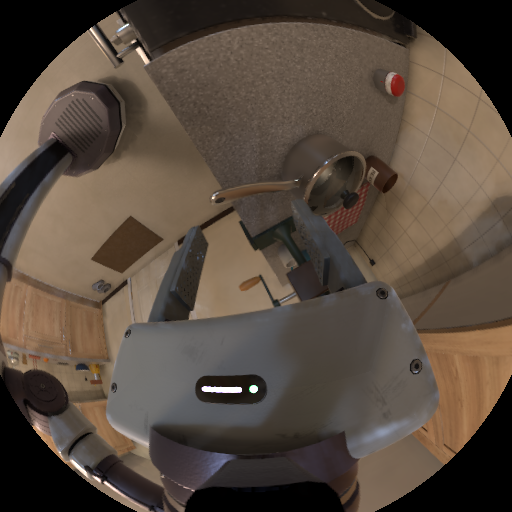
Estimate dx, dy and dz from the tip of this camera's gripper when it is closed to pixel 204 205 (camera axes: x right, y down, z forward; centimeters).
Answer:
(-44.9, -41.8, 127.4)

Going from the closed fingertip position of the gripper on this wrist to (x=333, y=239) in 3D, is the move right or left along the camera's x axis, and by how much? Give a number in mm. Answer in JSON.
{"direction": "right", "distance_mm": 48}

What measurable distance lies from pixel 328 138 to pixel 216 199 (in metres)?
0.260

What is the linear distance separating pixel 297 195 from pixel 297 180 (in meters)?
0.056

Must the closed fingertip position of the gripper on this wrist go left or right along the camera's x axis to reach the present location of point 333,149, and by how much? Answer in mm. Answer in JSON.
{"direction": "right", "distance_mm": 147}

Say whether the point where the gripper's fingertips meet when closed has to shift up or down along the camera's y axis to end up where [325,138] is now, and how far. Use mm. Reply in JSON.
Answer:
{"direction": "up", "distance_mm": 203}

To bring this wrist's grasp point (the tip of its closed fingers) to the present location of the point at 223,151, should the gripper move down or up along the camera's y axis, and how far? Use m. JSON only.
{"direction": "up", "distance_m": 0.149}

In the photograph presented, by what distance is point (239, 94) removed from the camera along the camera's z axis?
0.560ft

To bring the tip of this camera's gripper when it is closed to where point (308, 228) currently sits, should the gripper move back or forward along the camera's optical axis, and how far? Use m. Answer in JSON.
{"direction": "back", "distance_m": 0.048}

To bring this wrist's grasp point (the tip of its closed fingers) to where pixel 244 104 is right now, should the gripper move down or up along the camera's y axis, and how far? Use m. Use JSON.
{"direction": "up", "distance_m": 0.204}

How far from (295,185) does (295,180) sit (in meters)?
0.010

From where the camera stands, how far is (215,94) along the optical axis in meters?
0.159

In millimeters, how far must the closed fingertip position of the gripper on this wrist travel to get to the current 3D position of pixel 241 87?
219

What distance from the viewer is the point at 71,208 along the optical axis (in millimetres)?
703

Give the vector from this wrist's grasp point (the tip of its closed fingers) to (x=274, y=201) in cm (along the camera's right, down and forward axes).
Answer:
(5.5, -10.8, 27.0)

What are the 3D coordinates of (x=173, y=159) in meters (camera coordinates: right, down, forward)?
(-0.568, -0.664, 0.943)

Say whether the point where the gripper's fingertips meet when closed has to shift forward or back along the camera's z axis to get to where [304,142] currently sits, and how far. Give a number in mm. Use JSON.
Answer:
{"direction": "forward", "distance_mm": 128}

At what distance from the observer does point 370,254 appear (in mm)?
945

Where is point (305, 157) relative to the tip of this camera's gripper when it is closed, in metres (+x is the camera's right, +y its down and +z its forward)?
(0.099, -0.151, 0.125)

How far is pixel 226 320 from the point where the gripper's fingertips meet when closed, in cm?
10.6
